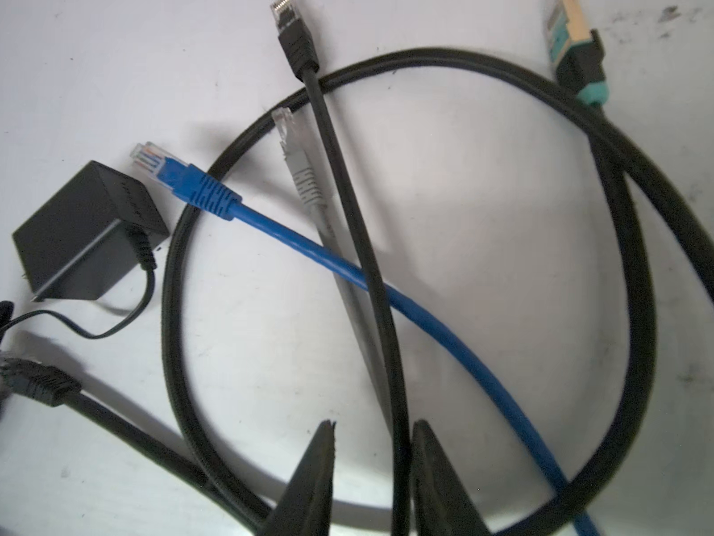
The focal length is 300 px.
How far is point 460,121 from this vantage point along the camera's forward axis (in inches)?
4.79

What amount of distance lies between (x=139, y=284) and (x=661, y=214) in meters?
0.209

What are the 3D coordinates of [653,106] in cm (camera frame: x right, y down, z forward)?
(11.0, -5.6, 10.4)

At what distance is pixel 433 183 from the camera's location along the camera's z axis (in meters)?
0.121

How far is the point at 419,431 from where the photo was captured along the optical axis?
86 millimetres

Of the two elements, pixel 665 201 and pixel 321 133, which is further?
pixel 321 133

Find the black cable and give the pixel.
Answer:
[347, 194]

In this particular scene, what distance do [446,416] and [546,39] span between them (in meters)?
0.146

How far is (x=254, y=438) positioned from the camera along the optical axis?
12.6 cm

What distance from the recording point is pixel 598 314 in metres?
0.101

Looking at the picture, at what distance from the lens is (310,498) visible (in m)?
0.066

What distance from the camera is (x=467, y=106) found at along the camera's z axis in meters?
0.122

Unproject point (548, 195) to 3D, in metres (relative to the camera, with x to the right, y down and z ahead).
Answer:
(0.073, -0.026, 0.110)

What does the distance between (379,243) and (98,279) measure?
0.428 ft

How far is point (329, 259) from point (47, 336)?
156 millimetres

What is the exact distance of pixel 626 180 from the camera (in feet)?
0.312

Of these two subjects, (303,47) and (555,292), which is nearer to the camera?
(555,292)

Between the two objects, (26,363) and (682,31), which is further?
(26,363)
